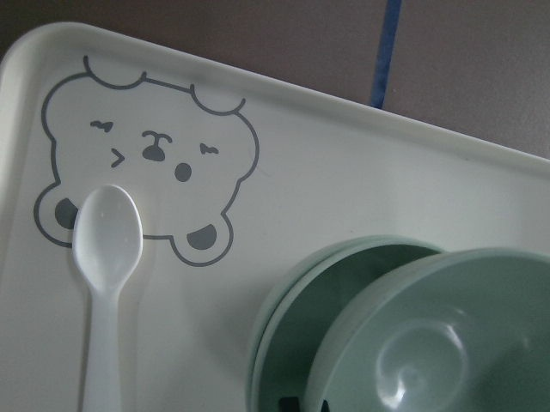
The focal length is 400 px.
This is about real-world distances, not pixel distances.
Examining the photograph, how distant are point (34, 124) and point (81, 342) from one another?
11.5cm

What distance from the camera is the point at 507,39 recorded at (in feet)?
0.912

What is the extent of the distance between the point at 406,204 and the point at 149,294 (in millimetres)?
166

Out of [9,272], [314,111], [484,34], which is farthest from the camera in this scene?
[484,34]

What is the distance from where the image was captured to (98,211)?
202 millimetres

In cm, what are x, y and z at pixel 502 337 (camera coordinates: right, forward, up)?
(10.9, 19.1, -6.2)

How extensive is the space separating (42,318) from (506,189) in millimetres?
300

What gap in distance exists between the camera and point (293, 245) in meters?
0.240

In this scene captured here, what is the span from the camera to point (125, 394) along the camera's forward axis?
216 mm

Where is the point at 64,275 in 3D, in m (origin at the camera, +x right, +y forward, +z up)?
(-0.109, 0.206, -0.035)

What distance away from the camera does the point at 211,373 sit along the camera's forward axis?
229 mm

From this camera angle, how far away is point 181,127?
0.721 feet

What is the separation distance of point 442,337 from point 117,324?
165mm

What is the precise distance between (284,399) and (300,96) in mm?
161

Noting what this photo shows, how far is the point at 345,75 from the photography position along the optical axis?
0.246 meters

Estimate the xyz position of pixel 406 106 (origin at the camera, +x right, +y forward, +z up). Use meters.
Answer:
(0.084, 0.258, 0.066)

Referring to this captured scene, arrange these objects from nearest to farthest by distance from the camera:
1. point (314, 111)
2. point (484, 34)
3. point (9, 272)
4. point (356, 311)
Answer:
point (356, 311) → point (9, 272) → point (314, 111) → point (484, 34)

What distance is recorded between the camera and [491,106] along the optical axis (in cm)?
27.6

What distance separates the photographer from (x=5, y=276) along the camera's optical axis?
0.654 ft

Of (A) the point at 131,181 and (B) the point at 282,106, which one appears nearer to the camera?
(A) the point at 131,181

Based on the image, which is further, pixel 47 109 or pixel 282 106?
pixel 282 106

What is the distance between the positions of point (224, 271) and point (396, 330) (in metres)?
0.098
